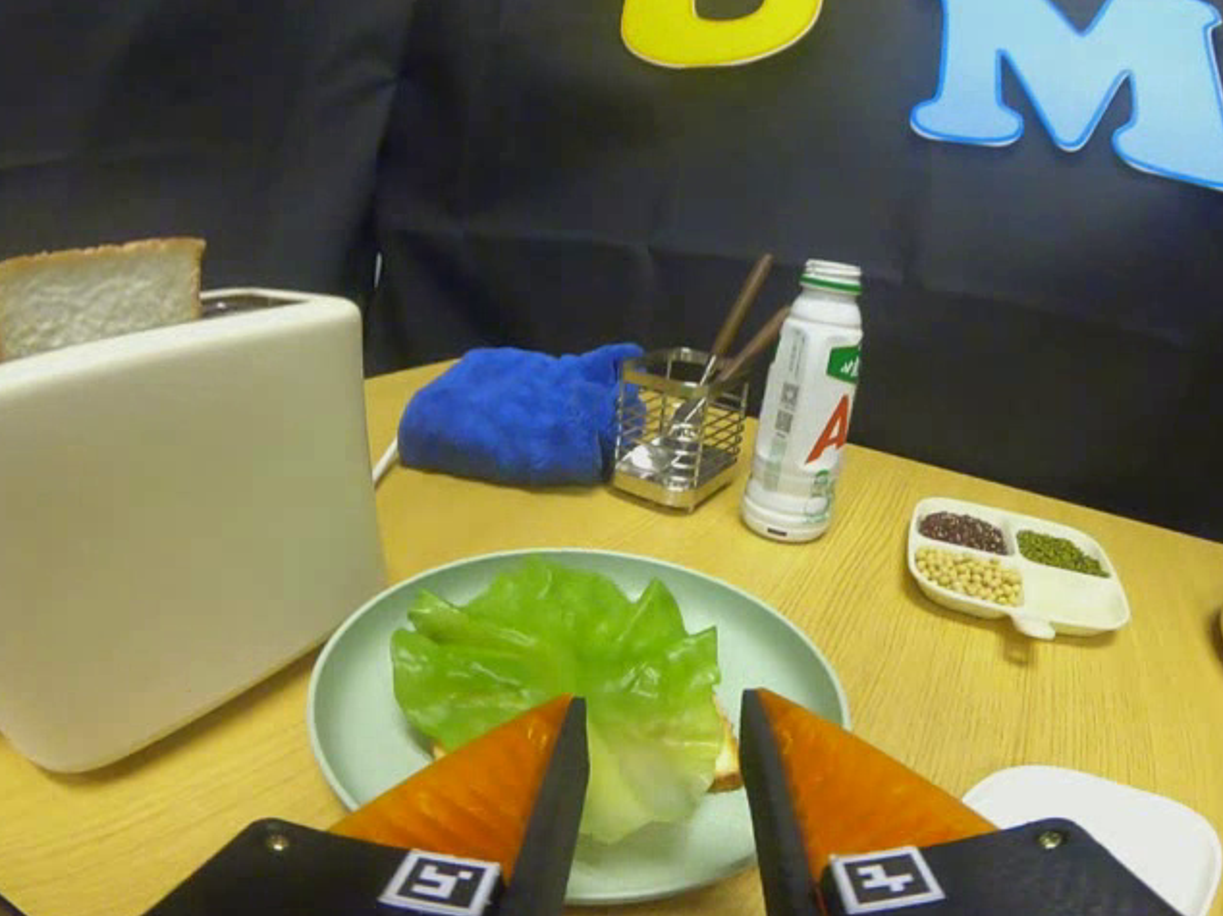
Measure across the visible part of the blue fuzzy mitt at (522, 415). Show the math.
True span ≈ 15.9 cm
Endpoints: (401, 419), (613, 413)
Apparent span = √((613 - 401)² + (419 - 413)²) = 212 px
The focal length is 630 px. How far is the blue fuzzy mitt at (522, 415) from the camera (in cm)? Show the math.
Distance from the camera = focal length · true span / apparent span = 630 · 15.9 / 212 = 47.2 cm
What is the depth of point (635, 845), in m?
0.163
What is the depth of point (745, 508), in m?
0.439
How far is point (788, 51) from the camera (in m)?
0.568
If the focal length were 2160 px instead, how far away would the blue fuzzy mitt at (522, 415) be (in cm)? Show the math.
Distance from the camera = focal length · true span / apparent span = 2160 · 15.9 / 212 = 162.0 cm
